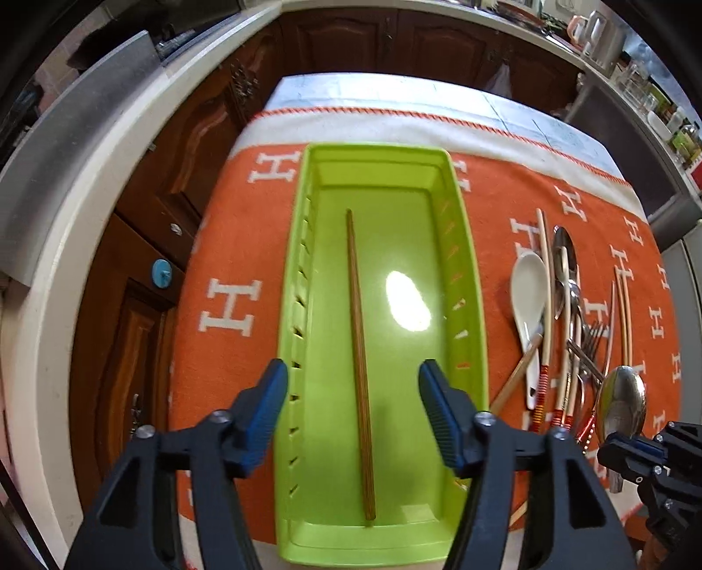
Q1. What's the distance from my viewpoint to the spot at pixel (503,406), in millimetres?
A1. 168 mm

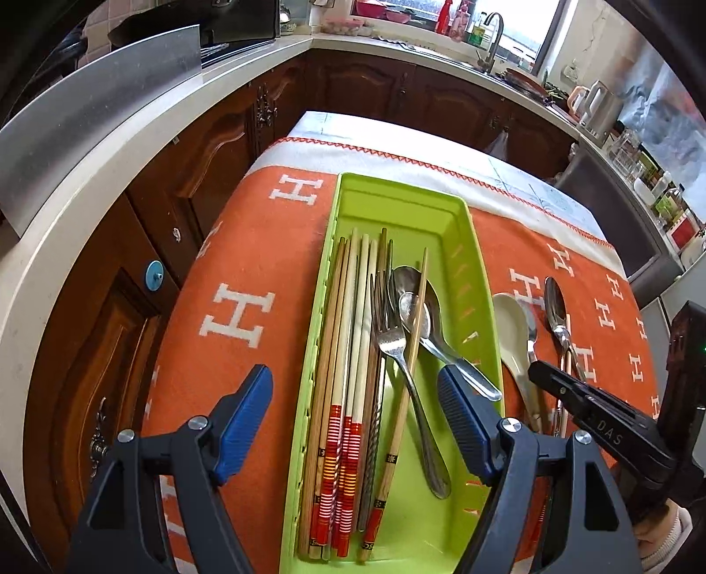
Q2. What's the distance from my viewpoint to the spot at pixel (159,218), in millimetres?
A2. 251 mm

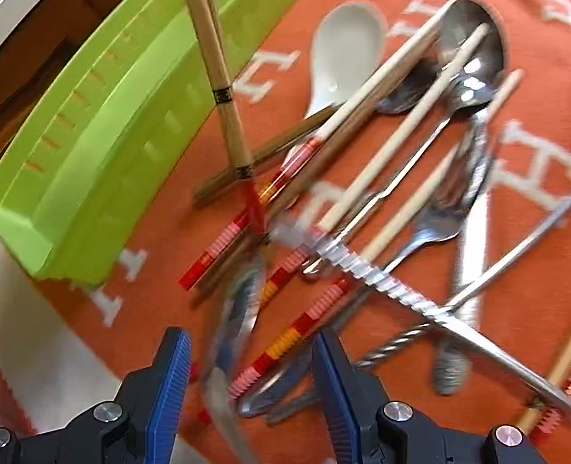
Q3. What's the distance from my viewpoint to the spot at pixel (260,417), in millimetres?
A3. 146 mm

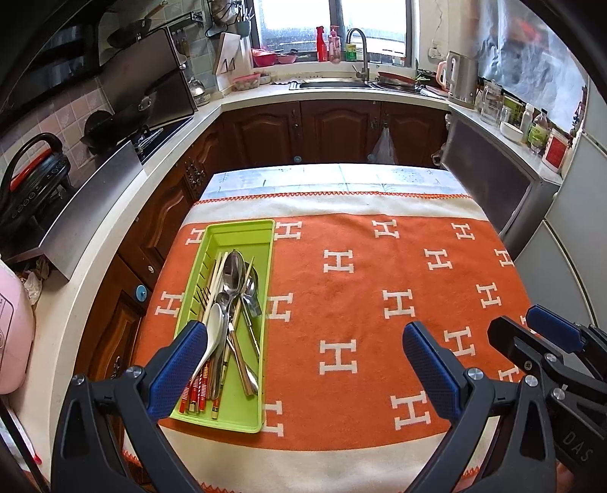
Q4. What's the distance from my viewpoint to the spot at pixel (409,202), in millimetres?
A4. 441 mm

